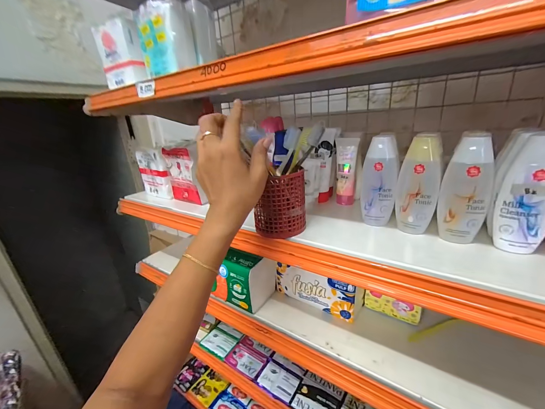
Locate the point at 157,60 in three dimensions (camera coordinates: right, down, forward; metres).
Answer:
(-0.224, -0.279, 0.459)

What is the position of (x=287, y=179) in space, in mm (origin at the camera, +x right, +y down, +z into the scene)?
(21, -36, 333)

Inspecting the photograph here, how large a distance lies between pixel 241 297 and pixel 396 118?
532 millimetres

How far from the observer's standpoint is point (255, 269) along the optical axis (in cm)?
45.8

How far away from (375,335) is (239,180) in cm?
58.9

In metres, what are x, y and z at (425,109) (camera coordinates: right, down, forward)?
(0.336, -0.208, 0.518)

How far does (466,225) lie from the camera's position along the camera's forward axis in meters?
0.299

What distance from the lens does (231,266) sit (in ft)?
1.556

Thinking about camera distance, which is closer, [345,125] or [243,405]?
[345,125]

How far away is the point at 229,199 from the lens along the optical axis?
0.252m

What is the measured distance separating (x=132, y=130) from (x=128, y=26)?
1.037m

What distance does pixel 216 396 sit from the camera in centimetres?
82.3

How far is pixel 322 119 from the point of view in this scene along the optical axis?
0.651 m

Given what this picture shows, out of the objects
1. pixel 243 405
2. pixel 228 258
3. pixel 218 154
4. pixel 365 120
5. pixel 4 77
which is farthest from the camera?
pixel 4 77

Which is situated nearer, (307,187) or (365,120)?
(307,187)

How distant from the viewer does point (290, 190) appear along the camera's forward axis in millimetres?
340

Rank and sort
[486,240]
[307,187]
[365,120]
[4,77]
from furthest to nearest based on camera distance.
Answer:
[4,77]
[365,120]
[307,187]
[486,240]

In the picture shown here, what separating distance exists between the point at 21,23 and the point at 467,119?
1.464 metres

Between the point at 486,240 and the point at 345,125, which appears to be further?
the point at 345,125

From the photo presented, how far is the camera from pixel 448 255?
32.9 centimetres

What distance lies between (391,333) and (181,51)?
2.559 ft

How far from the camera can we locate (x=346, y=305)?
431 mm

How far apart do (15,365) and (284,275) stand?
0.965 m
